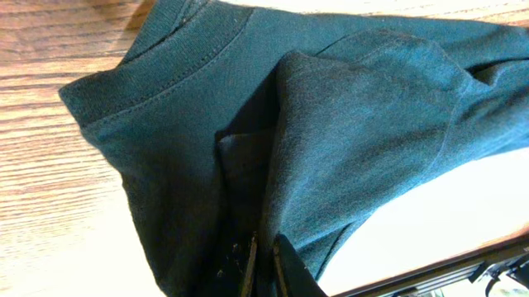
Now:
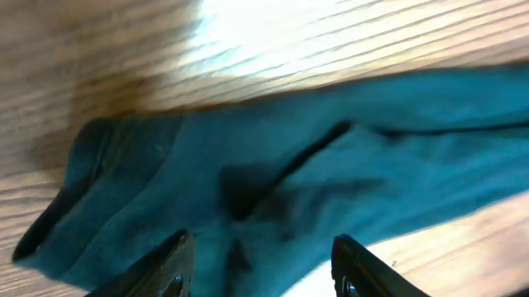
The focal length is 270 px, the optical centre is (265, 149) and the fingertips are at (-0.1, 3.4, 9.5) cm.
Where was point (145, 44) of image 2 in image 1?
out of view
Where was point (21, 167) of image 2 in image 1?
[88, 50]
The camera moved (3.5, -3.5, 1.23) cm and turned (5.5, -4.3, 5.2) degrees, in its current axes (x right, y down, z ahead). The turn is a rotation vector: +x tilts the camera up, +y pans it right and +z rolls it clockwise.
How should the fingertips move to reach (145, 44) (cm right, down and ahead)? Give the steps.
In image 1: out of view, so can't triangulate
Depth by eye ≈ 11.1 cm
Right of the camera = (x − centre x) × depth / focal length = (145 − 265) × 11.1 / 270 = -4.9 cm
Down from the camera = (y − centre y) × depth / focal length = (44 − 149) × 11.1 / 270 = -4.3 cm
From the fingertips = (right, down, depth) − fingertips = (-4.9, -4.3, 11.1) − (-0.1, 3.4, 9.5) = (-4.8, -7.7, 1.6) cm
Is that point where the fingertips would close? no
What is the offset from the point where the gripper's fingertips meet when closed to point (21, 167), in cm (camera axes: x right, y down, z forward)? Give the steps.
In image 1: (88, 50)
Lens distortion: small
Corrected for the turn = (88, 50) rotated by (-5.5, 4.3, -5.2) degrees = (113, 96)
Shift in x = 113 − 21 = 92 px
Pixels from centre = 113 − 265 = -152 px
Depth = (focal length × move right − pixels from centre × move ahead) / shift = (270 × 3.5 − (-152) × 1.23) / 92 = (945 − (-186.96)) / 92 = 1131.96 / 92 = 12.3 cm
Right of the camera ≈ -11.3 cm
Down from the camera ≈ 0.9 cm
From the fingertips = (right, down, depth) − fingertips = (-11.3, 0.9, 12.3) − (-0.1, 3.4, 9.5) = (-11.2, -2.5, 2.8) cm
Is that point where the fingertips would close? no
